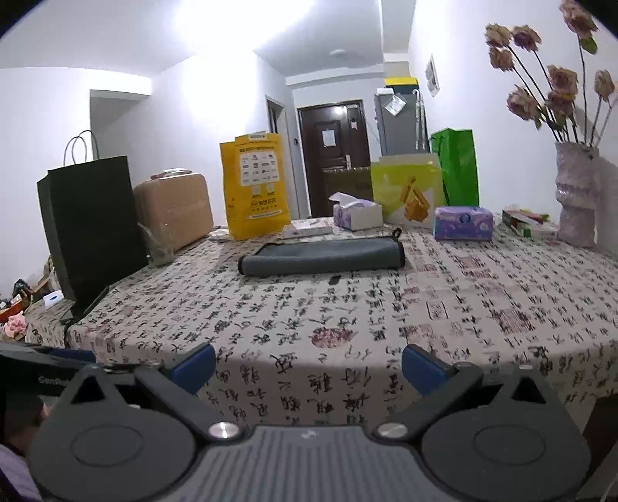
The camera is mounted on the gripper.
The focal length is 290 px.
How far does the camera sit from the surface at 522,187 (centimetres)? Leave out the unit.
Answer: 88.3
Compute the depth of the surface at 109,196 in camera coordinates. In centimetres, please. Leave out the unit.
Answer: 57.5
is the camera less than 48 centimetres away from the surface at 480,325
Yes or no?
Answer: Yes
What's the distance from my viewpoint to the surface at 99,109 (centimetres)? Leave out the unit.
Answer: 284.6
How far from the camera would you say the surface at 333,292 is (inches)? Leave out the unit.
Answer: 16.1
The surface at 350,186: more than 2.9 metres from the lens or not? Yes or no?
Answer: No
